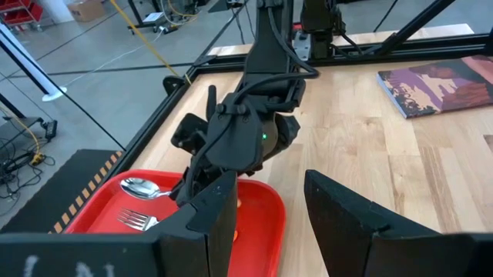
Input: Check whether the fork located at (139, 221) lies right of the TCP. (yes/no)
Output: No
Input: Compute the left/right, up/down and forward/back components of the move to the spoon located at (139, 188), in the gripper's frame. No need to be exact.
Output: 21 centimeters left, 18 centimeters down, 30 centimeters forward
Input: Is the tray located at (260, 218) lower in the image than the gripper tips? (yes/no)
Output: Yes
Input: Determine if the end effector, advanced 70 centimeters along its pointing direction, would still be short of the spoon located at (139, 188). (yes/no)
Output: No
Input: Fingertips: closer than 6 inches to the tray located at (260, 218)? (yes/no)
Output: No
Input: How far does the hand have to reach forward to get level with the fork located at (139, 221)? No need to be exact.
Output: Approximately 26 centimeters
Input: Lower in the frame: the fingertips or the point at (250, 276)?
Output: The point at (250, 276)
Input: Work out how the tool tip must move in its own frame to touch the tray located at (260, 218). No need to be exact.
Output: 1 centimeter right, 19 centimeters down, 22 centimeters forward
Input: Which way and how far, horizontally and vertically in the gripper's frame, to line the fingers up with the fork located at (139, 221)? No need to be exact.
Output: 20 centimeters left, 22 centimeters down
